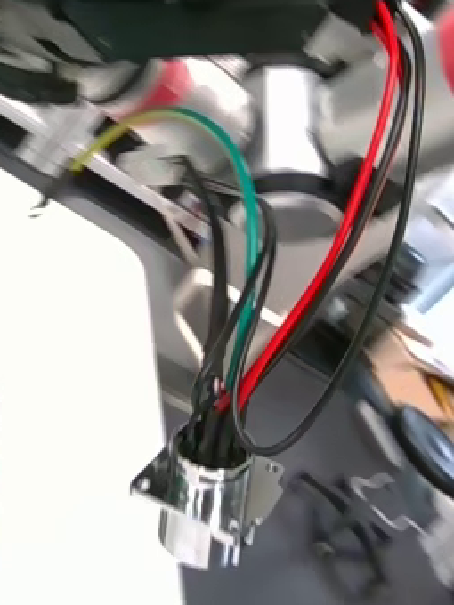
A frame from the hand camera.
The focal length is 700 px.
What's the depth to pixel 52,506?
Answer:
60.8 centimetres
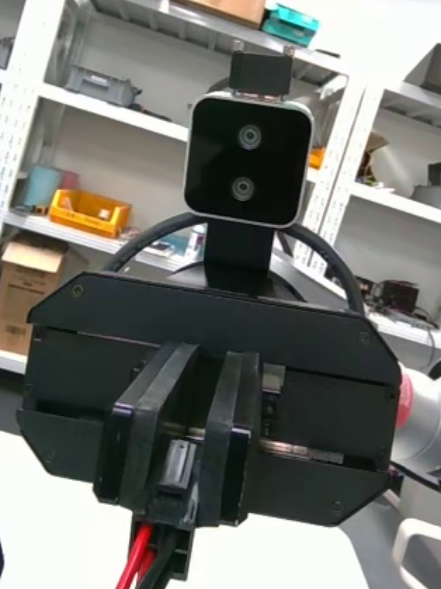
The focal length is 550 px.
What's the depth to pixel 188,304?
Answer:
17.2 centimetres
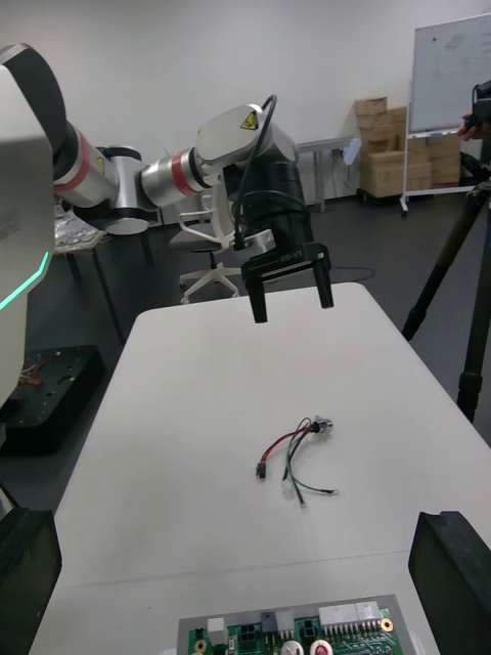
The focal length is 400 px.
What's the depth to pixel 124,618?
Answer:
49.9 centimetres
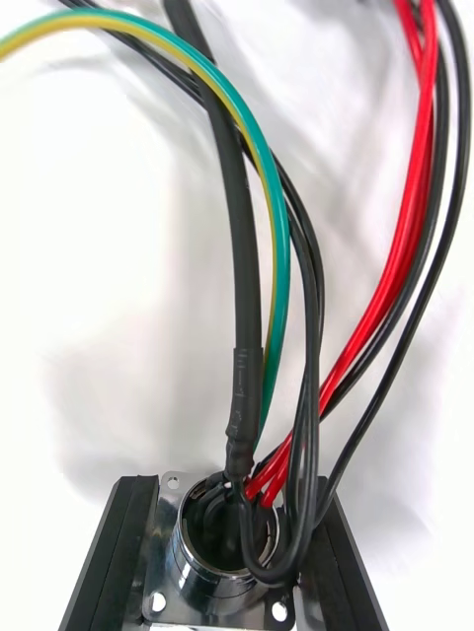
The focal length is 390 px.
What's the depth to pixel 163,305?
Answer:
9.6 centimetres
